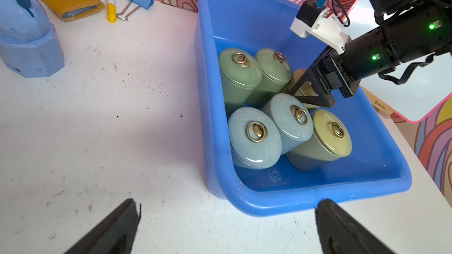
[request] To push the yellow cap seen at x=110, y=7 off the nearer of the photo's left and right edges, which side of it do I poke, right or left? Answer in JSON.
[reply] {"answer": "right"}
[request] To back off from the yellow cap seen at x=110, y=7, should the gripper head left or right in the camera's view? Answer in JSON.
[reply] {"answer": "right"}
